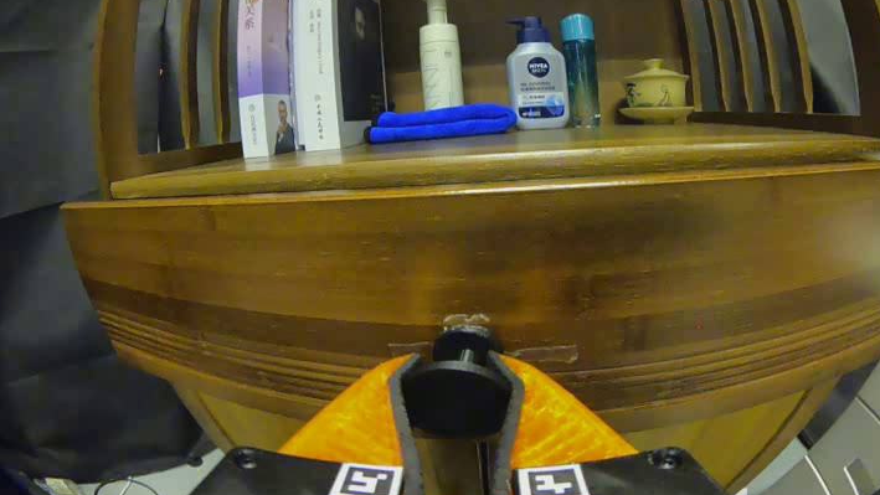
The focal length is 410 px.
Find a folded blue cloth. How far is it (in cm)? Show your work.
Position in the image: (441, 118)
Edges: (369, 129), (516, 117)
Apparent span = sqrt((516 - 369)^2 + (129 - 117)^2) = 147 px
Physical span: about 13.6 cm
Depth = focal length * physical span / apparent span = 410 * 13.6 / 147 = 37.9 cm
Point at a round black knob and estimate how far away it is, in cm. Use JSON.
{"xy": [456, 396], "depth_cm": 12.1}
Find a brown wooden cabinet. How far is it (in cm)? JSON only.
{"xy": [505, 256], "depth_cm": 16.1}
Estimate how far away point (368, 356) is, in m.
0.17
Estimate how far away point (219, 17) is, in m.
0.33
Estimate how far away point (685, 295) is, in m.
0.15
